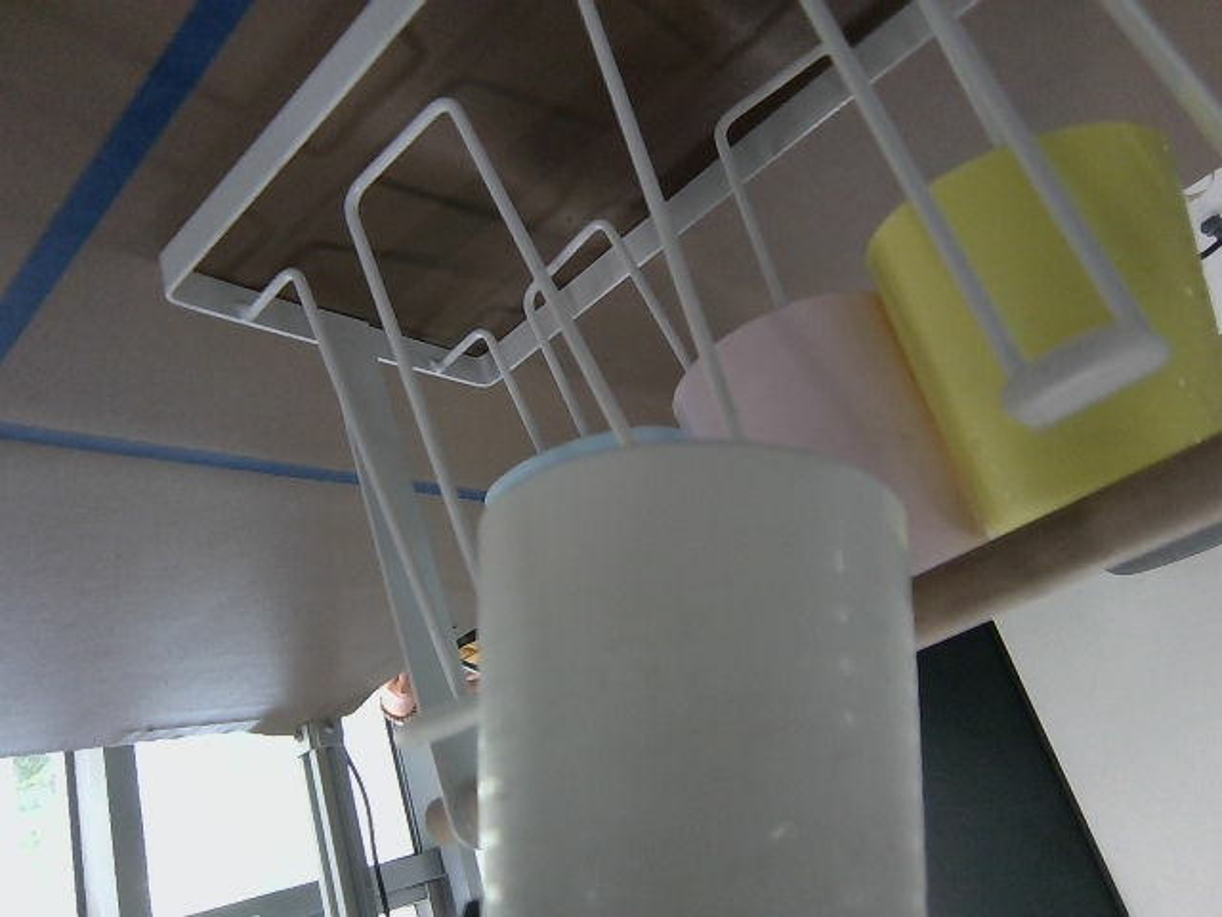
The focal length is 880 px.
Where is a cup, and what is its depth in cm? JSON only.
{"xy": [688, 669], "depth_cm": 10.0}
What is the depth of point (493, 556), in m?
0.12
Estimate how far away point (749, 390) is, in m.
0.23
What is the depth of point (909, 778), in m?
0.11
